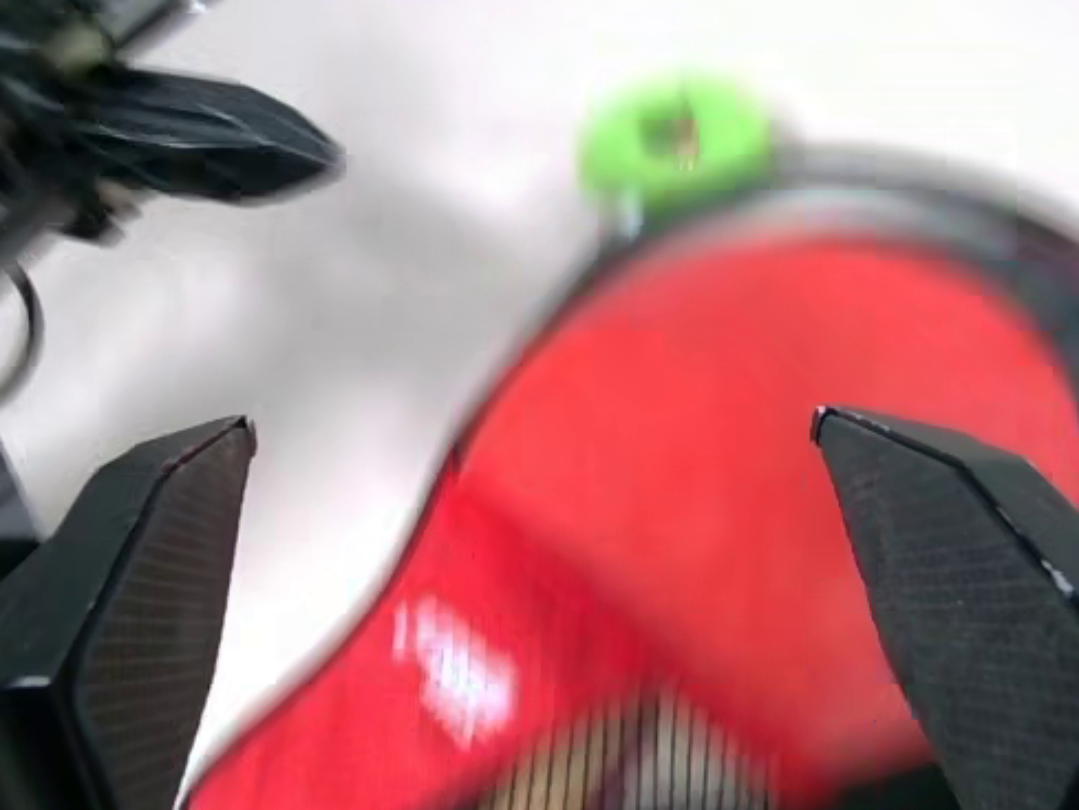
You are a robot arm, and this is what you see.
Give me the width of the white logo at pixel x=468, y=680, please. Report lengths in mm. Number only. 19
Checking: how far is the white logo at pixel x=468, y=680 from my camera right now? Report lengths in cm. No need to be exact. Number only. 20
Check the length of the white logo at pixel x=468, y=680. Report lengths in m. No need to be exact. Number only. 0.04
